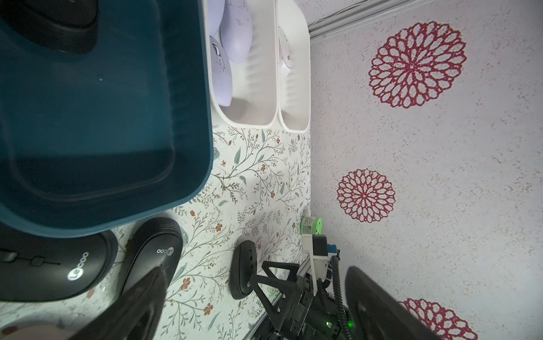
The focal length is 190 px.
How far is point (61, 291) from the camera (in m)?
0.148
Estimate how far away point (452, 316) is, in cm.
55.4
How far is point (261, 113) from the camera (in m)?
0.355
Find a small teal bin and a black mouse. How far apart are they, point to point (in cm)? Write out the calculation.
Small teal bin: pixel (106, 143), depth ≈ 19.1 cm
Black mouse: pixel (155, 248), depth ≈ 21.6 cm
Difference in the image plane ≈ 11.5 cm
Depth difference = 21.6 - 19.1 = 2.5 cm
Straight-line distance = sqrt(difference in the image plane^2 + depth difference^2) = sqrt(11.5^2 + 2.5^2) = 11.8 cm
